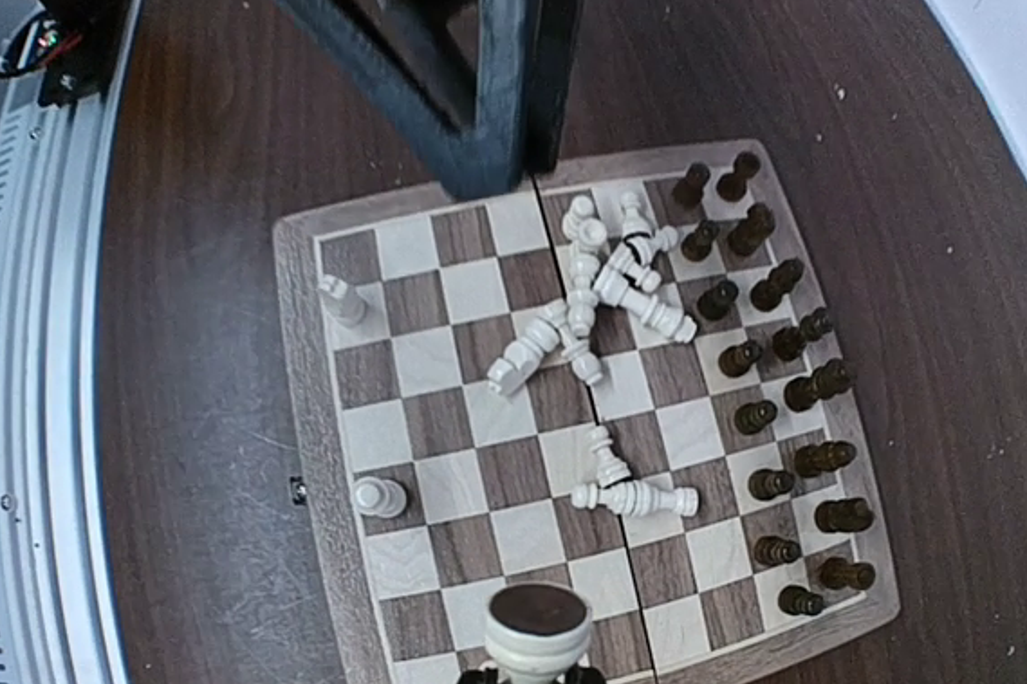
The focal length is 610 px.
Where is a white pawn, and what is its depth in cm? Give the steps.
Location: (379, 497)
Endpoints: (354, 497), (407, 497)
Size in pixels = 407 − 354 = 53 px
True size ≈ 2.4 cm
Depth = focal length × true size / size in pixels = 610 × 2.4 / 53 = 27.6 cm
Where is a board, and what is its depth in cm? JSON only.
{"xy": [392, 397], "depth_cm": 28.8}
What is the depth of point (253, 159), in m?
0.345
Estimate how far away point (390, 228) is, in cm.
30.8
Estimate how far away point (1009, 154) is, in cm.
38.1
